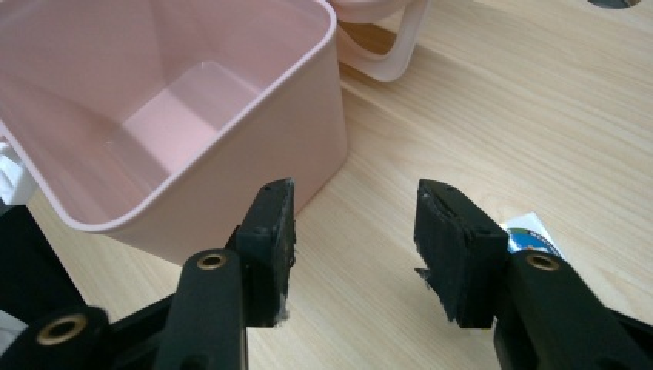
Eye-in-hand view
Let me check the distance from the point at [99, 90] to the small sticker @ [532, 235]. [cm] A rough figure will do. The distance is about 34 centimetres.
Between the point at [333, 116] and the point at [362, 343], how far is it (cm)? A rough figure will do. Looks like 15 centimetres.
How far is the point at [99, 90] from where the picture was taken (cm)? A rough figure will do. About 29 centimetres from the camera.
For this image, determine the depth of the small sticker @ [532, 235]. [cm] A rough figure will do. I'd say 17 centimetres.
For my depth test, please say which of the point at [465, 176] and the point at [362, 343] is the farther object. The point at [465, 176] is deeper.
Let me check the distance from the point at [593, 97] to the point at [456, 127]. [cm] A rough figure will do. Best guess: 11 centimetres.
